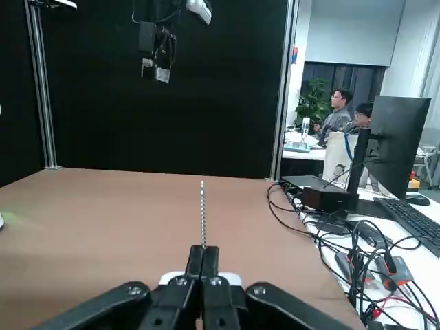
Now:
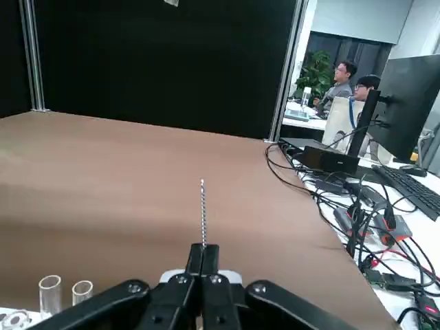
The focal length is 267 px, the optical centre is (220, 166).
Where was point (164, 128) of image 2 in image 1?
[169, 176]
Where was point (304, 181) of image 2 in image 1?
[305, 223]
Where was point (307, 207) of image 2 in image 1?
[309, 252]
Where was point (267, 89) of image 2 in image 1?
[264, 131]
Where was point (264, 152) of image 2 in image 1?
[265, 193]
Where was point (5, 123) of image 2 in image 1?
[21, 185]
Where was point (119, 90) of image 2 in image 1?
[125, 143]
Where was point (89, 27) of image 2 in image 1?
[96, 90]
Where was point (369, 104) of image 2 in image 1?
[361, 142]
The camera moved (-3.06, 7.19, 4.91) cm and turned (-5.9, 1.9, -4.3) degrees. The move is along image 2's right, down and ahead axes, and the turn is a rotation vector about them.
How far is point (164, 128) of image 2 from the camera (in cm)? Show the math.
Match in image 1: (169, 176)
Lens distortion: small
Without the rotation = (169, 176) rotated by (5.9, -1.9, 4.3) degrees = (160, 144)
Shift in y = 144 - 128 = 16 px
Pixels from centre = 144 - 166 = -22 px
Depth = (focal length * move down - pixels from centre * move ahead) / shift = (267 * 7.19 - (-22) * 4.91) / 16 = (1919.73 - (-108.02)) / 16 = 2027.75 / 16 = 126.7 cm
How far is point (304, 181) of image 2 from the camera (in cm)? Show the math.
Match in image 1: (305, 223)
Lens distortion: small
Without the rotation = (305, 223) rotated by (5.9, -1.9, 4.3) degrees = (291, 200)
Shift in y = 200 - 181 = 19 px
Pixels from centre = 200 - 166 = 34 px
Depth = (focal length * move down - pixels from centre * move ahead) / shift = (267 * 7.19 - 34 * 4.91) / 19 = (1919.73 - 166.94) / 19 = 1752.79 / 19 = 92.3 cm
